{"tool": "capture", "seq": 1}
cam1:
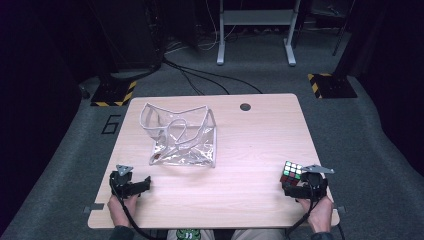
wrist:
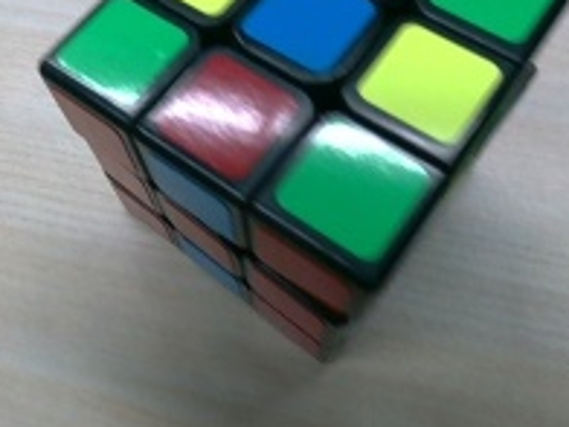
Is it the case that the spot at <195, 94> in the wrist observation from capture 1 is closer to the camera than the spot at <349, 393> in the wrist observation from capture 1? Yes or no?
Yes.

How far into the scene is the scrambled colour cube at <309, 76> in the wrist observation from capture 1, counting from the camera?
8.2 centimetres.

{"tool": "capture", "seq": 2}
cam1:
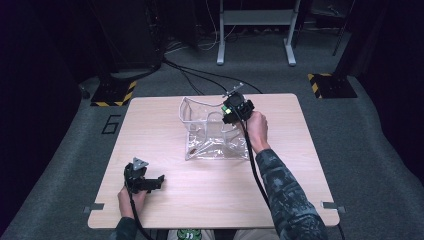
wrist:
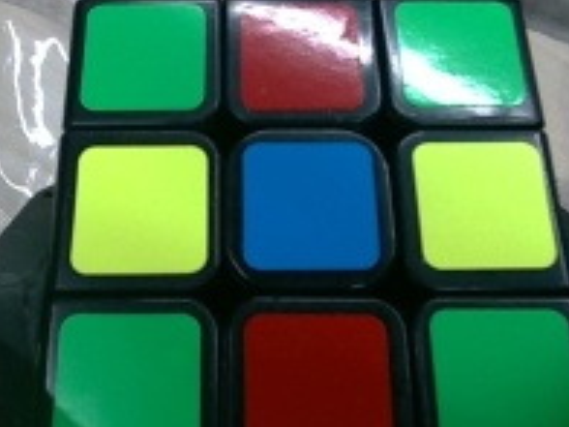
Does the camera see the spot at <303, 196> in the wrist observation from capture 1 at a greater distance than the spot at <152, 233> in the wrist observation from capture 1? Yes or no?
No.

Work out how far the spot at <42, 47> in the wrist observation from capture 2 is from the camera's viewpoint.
26.7 centimetres.

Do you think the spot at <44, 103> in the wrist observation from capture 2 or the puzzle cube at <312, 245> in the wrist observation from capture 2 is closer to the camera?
The puzzle cube at <312, 245> in the wrist observation from capture 2.

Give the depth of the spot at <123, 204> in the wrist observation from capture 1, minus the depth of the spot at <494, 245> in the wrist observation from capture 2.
6.5 centimetres.

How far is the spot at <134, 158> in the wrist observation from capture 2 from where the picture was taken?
6.9 centimetres.

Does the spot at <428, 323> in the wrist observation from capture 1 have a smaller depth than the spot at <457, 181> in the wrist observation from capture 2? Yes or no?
No.

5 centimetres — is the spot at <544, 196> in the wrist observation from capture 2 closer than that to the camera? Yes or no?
No.

